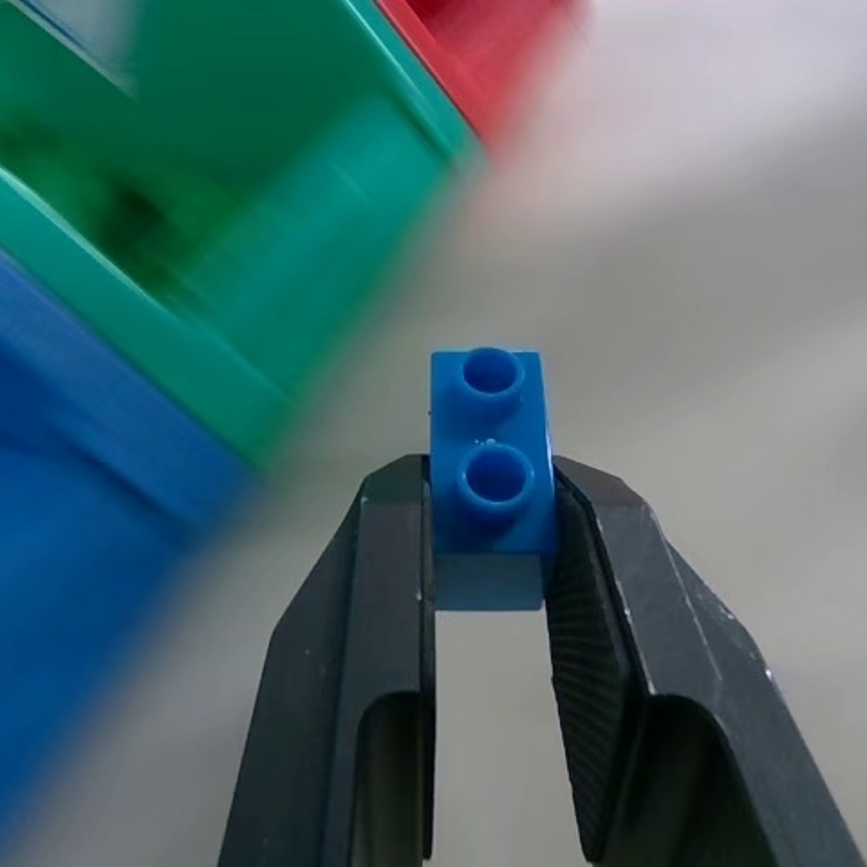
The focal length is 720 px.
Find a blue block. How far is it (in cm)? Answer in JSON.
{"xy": [490, 470], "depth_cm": 8.6}
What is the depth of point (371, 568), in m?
0.069
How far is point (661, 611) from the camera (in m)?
0.065
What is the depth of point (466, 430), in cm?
9.2
